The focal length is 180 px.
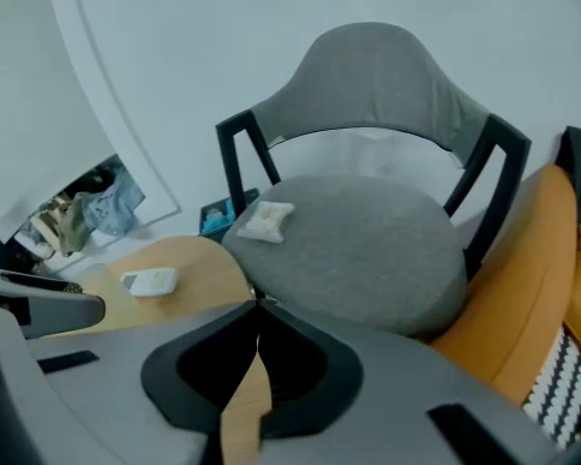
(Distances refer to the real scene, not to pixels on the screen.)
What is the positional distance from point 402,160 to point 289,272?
2.481 feet

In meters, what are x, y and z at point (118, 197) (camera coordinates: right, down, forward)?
(-0.763, -0.135, 0.590)

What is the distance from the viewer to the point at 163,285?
9.79 inches

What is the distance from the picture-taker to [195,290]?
0.268m

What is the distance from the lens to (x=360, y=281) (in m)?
0.252

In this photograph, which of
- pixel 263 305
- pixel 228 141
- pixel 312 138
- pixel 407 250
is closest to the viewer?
pixel 263 305

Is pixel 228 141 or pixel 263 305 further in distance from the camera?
pixel 228 141

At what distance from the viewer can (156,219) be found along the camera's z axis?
0.705 m

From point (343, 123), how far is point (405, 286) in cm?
42.2

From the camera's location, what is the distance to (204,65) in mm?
429

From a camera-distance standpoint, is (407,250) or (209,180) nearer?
(407,250)

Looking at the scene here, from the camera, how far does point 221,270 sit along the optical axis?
0.946 ft

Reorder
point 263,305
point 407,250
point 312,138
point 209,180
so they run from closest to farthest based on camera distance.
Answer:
point 263,305 → point 407,250 → point 209,180 → point 312,138

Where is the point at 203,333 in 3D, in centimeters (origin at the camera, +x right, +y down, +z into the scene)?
(-3.4, 4.3, 6.6)

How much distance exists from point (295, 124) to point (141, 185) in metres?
0.656

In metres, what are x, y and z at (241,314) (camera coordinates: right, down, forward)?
(-0.024, 0.043, 0.090)

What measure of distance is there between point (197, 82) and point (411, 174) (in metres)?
0.930

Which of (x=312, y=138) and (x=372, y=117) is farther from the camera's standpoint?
(x=312, y=138)

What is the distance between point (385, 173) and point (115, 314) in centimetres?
105.5

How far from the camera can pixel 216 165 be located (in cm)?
68.4

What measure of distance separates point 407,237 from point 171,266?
427 mm

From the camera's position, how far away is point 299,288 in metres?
0.258

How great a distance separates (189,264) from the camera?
30.4 cm
